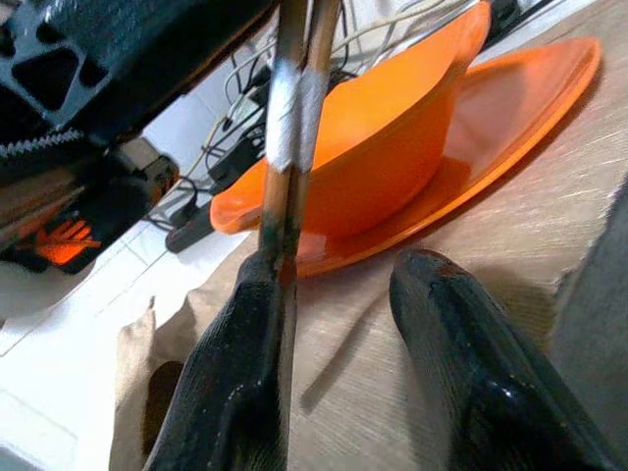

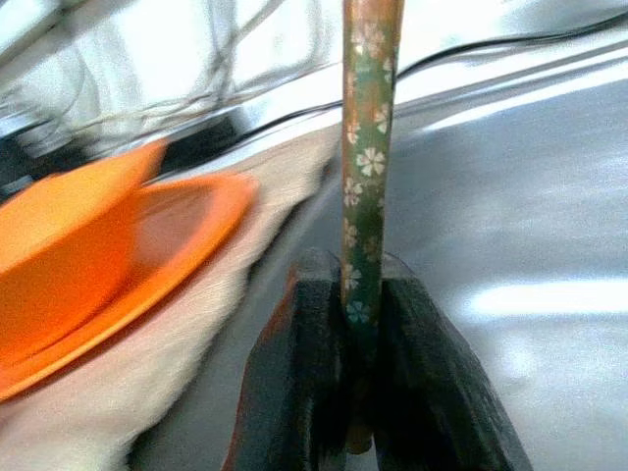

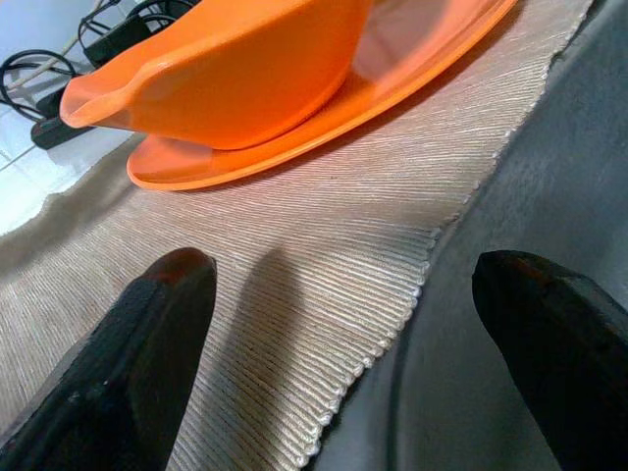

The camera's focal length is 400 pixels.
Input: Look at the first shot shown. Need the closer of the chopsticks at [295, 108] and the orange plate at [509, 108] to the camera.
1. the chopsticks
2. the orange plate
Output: 1
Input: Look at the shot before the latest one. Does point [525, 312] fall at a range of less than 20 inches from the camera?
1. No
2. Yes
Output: 2
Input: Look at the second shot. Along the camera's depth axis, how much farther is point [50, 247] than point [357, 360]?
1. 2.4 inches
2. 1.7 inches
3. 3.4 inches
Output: 3
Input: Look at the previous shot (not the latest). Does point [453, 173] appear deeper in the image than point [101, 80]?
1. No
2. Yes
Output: 1
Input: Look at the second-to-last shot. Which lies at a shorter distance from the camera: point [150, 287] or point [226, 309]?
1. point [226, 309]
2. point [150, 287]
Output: 1
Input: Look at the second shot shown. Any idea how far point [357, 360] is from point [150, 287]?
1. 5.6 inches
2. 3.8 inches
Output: 1
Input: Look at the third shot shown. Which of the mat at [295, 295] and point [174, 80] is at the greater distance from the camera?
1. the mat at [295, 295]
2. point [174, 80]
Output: 2
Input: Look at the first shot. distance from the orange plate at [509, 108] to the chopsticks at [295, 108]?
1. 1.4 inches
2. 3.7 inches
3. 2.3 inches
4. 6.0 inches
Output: 4
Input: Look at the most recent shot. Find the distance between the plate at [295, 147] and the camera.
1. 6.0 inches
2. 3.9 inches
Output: 1
